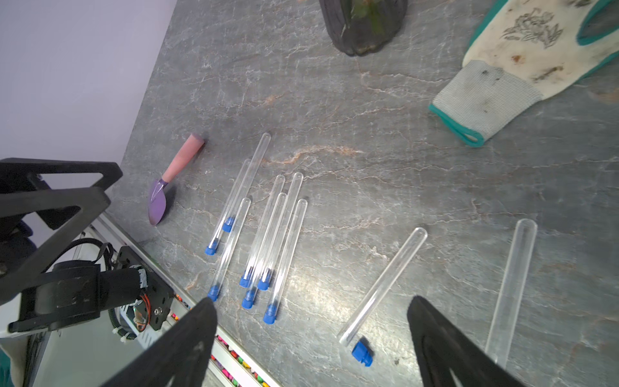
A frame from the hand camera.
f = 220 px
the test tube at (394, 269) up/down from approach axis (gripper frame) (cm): down: 10
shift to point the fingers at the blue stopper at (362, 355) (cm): right: 5, down: 17
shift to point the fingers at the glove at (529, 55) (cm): right: 21, up: 10
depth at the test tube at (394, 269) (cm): 24
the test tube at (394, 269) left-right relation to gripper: right
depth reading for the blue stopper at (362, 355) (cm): 23
